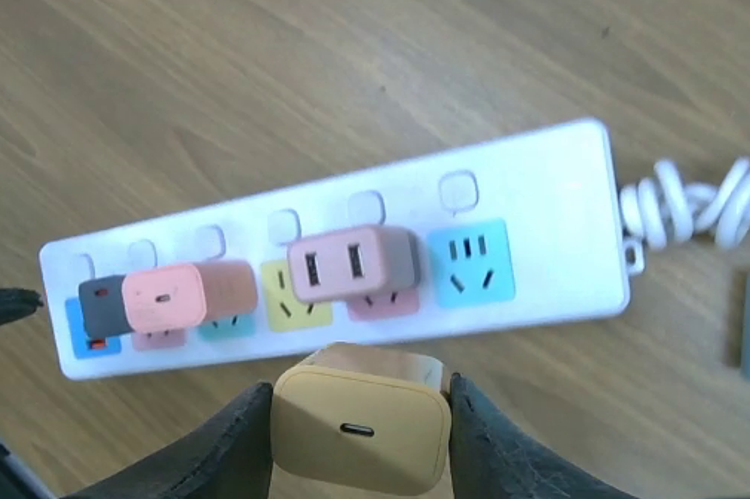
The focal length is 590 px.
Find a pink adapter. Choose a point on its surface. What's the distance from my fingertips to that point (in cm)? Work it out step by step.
Where the fingertips would meet: at (362, 393), depth ≈ 14.9 cm
Pink adapter: at (174, 297), depth ≈ 24.9 cm
Forward = object depth − fingertip depth = 24.9 − 14.9 = 10.0 cm
Right of the fingertips ≈ -8.3 cm
Down from the fingertips ≈ -2.8 cm
Total distance = √(forward² + right² + down²) = √(10.0² + (-8.3)² + (-2.8)²) = 13.3 cm
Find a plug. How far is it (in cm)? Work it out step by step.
Location: (352, 262)
Edge pixels: (290, 273), (414, 252)
Apparent span = √((414 − 290)² + (273 − 252)²) = 126 px
True span ≈ 5.1 cm
Depth = focal length × true span / apparent span = 590 × 5.1 / 126 = 23.9 cm
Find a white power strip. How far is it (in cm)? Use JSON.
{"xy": [514, 217], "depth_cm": 24.0}
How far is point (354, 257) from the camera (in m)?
0.217
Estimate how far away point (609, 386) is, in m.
0.264
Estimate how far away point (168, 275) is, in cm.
24.9
